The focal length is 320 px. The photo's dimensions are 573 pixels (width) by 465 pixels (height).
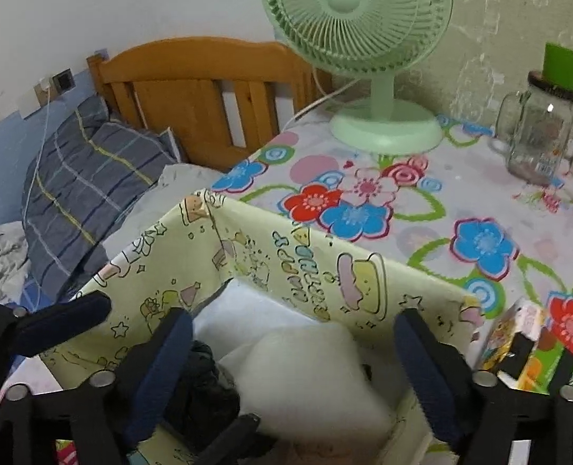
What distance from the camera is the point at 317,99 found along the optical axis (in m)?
0.573

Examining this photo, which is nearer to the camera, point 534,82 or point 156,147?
point 534,82

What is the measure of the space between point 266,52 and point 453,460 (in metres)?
0.670

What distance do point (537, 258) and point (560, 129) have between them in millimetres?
174

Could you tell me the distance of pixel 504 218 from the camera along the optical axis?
0.302m

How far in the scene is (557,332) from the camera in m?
0.198

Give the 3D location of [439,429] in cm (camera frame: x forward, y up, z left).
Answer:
(6.6, -5.1, -3.9)

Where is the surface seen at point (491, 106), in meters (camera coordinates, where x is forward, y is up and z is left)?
(0.428, 0.206, -0.336)

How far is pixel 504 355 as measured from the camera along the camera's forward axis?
0.154m

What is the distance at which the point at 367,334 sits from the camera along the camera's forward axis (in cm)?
19.9

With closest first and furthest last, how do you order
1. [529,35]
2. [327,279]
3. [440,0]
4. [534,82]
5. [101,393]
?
[101,393] → [327,279] → [440,0] → [534,82] → [529,35]

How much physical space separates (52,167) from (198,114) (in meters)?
0.507

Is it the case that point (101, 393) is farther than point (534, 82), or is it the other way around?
point (534, 82)

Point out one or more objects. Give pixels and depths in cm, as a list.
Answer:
- snack cartons (527, 352): 15.1 cm
- yellow fabric bin (338, 257): 17.6 cm
- floral tablecloth (532, 236): 27.7 cm

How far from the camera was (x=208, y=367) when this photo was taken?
7.03 inches

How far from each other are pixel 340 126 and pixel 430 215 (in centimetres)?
20.5

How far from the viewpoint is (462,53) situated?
1.316 feet

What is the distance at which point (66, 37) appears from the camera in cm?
86.8
